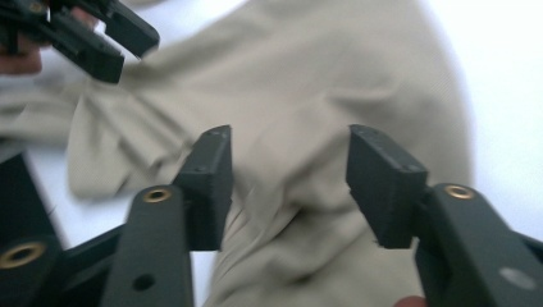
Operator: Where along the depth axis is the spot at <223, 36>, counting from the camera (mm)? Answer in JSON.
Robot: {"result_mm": 276}
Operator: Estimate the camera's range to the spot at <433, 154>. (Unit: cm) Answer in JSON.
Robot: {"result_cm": 17.9}
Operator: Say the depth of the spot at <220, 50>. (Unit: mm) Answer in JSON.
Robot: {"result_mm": 268}
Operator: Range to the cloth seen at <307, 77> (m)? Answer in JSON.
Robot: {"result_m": 0.238}
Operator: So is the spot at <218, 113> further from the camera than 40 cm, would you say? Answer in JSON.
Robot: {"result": false}
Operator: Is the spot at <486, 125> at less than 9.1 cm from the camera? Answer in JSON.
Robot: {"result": false}
